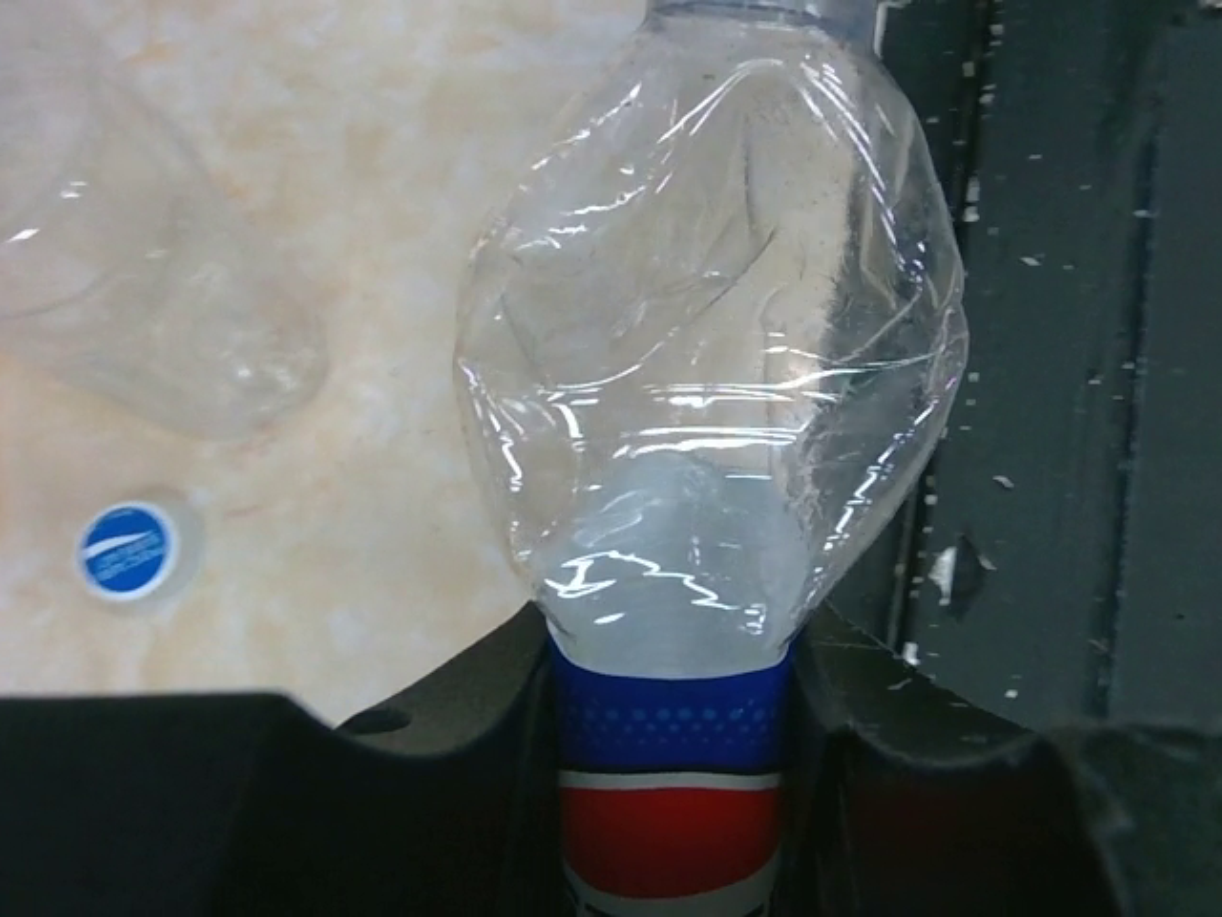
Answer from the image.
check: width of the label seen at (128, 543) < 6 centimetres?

Yep.

